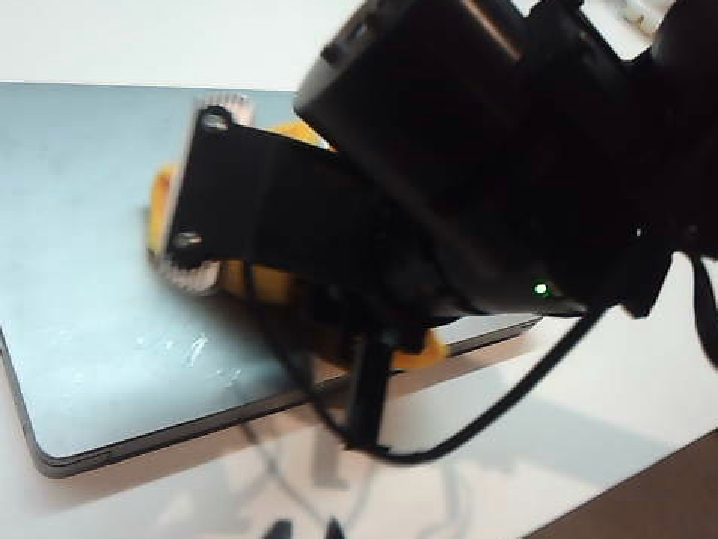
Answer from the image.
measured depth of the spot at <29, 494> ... 283 mm
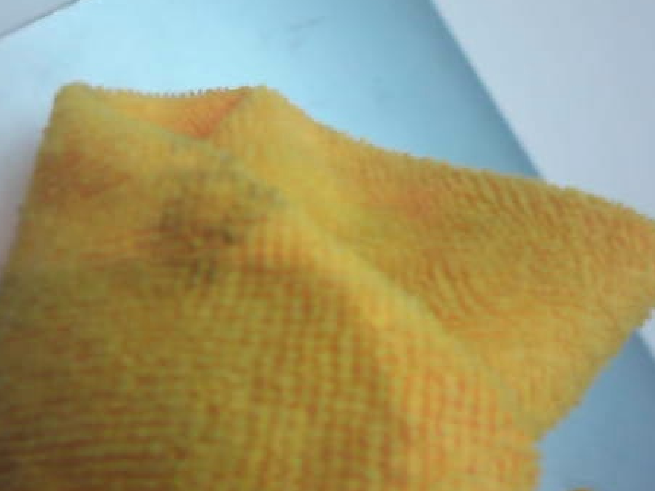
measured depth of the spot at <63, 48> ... 131 mm
